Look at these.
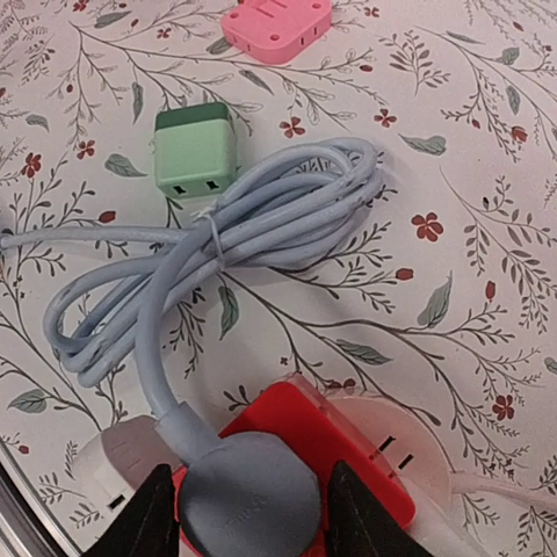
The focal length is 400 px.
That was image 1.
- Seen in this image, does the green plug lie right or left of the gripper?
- Left
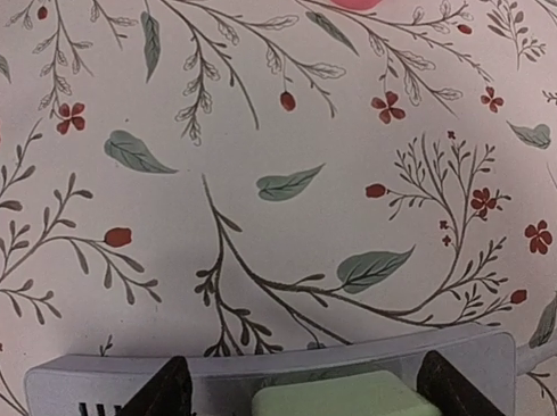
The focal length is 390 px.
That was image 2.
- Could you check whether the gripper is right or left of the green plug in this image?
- Left
